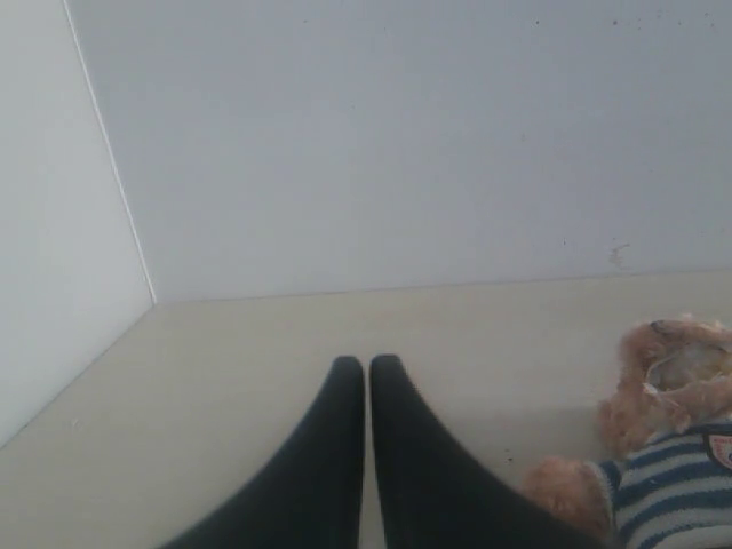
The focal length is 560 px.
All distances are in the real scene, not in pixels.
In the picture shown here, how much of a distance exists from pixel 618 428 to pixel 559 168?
321mm

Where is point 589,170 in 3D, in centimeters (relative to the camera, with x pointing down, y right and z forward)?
(-8.5, 24.6, 61.6)

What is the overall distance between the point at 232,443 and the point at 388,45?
1.347ft

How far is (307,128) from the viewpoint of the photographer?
0.628 metres

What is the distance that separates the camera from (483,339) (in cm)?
57.5

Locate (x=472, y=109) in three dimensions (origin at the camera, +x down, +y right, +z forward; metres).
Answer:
(-0.149, 0.116, 0.601)

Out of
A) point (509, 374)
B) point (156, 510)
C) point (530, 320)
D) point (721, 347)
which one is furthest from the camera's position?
point (530, 320)

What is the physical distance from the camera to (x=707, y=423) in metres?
0.307

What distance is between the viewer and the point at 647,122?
58.9 centimetres

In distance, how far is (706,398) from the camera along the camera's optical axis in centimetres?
31.1

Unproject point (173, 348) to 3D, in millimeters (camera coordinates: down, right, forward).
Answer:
(111, -214, 635)

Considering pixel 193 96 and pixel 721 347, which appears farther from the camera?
pixel 193 96

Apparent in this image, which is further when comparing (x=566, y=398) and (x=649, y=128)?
(x=649, y=128)

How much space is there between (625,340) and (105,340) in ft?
1.771

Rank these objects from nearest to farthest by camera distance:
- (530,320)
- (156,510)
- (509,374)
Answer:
(156,510) → (509,374) → (530,320)

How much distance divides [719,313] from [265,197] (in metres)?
0.496

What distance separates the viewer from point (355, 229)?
0.674m

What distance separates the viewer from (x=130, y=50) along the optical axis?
61.4cm

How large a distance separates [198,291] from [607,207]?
50.8cm

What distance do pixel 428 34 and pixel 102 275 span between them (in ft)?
1.457

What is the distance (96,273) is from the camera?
633 mm

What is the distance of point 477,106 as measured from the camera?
0.600 meters

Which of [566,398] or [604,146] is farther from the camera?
[604,146]
